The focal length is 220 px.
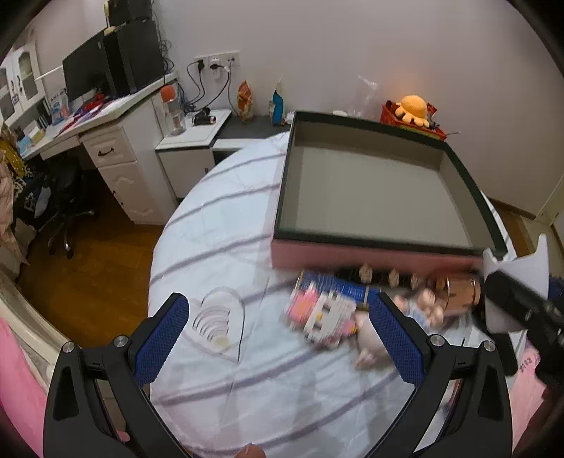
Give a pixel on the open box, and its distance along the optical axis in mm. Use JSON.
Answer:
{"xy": [373, 254], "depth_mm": 168}

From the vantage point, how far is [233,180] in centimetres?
28.1

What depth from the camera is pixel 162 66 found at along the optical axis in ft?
2.502

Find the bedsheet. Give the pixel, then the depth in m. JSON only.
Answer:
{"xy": [219, 225], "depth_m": 0.236}

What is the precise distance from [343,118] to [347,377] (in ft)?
1.103

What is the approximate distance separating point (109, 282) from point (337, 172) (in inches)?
49.66

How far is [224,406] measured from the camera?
12.9 cm

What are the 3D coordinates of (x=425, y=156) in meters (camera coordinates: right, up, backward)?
(0.264, 0.134, -0.301)

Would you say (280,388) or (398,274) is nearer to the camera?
(280,388)

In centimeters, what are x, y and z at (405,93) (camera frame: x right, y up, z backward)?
(69.2, 74.4, -84.1)

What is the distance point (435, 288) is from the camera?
174mm

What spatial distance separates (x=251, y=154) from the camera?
0.319 meters

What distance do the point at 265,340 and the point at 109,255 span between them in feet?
4.372

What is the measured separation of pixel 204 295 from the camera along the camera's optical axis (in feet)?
0.615

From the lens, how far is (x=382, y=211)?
24.6 centimetres

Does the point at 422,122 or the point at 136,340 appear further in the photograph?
the point at 422,122

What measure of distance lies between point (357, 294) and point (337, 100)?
3.669 ft

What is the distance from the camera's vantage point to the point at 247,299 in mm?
187

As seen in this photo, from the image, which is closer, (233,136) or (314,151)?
(314,151)
